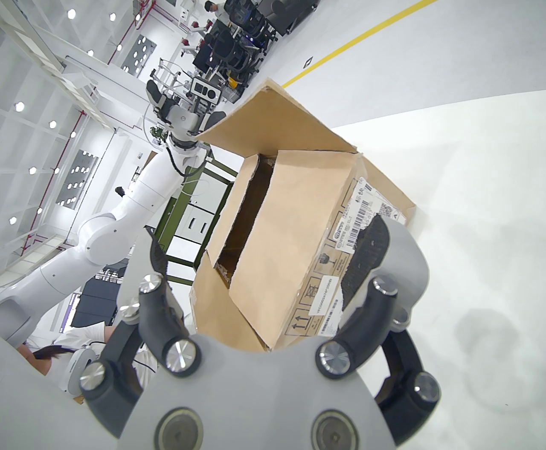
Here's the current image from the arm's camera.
What's the distance to point 222,62 from the camera position? Answer in inches.
124.0

what depth is point 183,198 at
Answer in inches.
36.6

How much extra depth does point 373,21 have over point 244,329? Answer in inches.
44.7

how far away is point 440,216 from the camera in this shot
Answer in inches.
10.3

Depth check: which is nearer the camera, point 238,287 or point 140,54?
point 238,287

Calculate the distance from point 244,329 to point 140,54. Answer in inches.
296.4

how far point 238,287 from point 373,21
Answer in inches.
82.2

